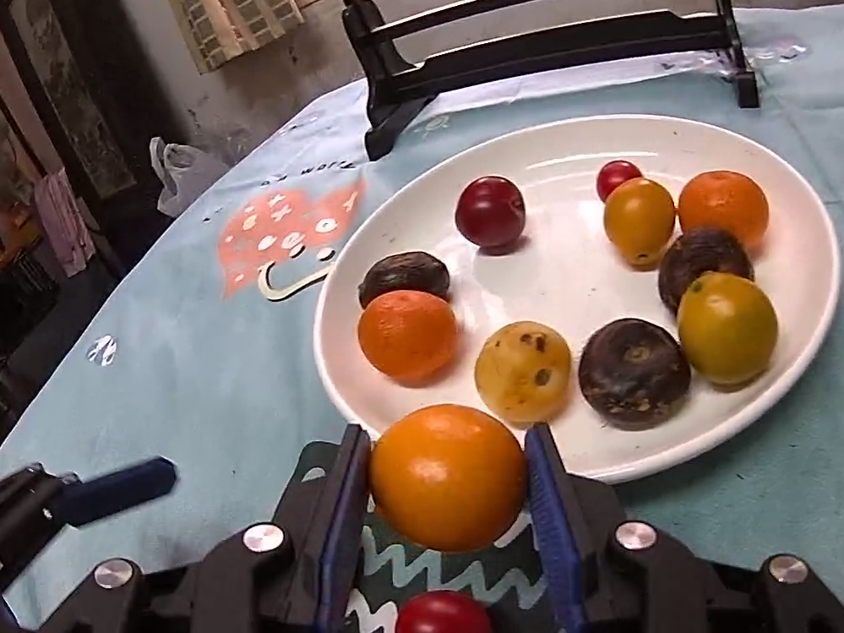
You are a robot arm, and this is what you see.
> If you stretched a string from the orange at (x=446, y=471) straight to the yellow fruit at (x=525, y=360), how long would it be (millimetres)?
85 mm
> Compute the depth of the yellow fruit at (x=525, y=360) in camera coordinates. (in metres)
0.185 m
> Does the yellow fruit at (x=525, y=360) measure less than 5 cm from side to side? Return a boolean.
True
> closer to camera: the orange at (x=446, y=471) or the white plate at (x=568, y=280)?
The orange
